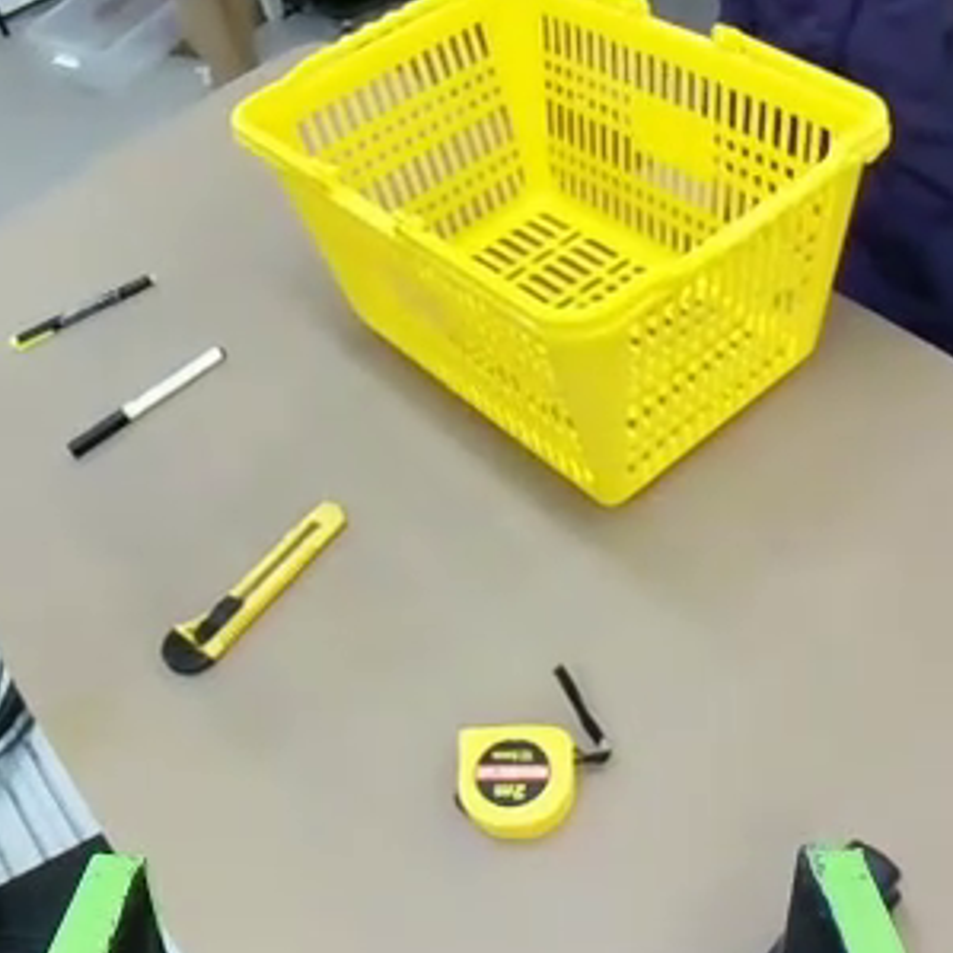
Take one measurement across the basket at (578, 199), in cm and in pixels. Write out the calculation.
Actual span ≈ 27.5 cm
Edge pixels: (422, 364), (678, 29)
Apparent span = √((678 − 422)² + (364 − 29)²) = 422 px
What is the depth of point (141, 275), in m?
0.956
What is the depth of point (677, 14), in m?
2.829
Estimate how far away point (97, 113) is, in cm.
309.8
